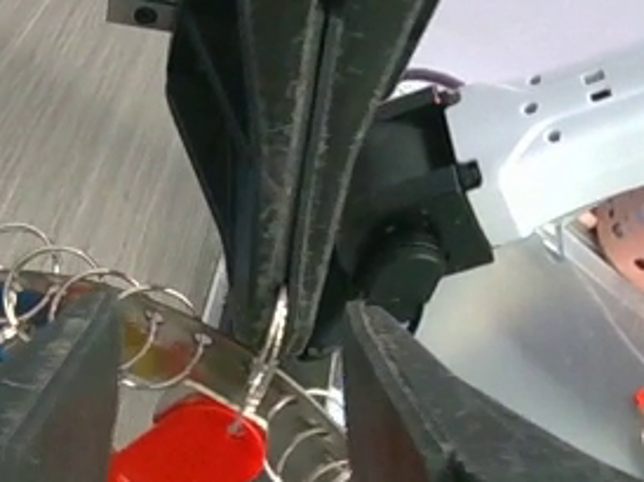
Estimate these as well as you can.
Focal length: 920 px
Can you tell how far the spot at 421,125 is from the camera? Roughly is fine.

43 centimetres

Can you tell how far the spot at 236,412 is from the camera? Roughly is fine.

19 centimetres

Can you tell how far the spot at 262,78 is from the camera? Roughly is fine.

18 centimetres

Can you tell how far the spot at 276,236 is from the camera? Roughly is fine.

19 centimetres

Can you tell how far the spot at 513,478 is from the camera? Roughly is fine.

8 centimetres

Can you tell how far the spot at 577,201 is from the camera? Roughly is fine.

42 centimetres

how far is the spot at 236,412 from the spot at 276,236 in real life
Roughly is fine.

4 centimetres

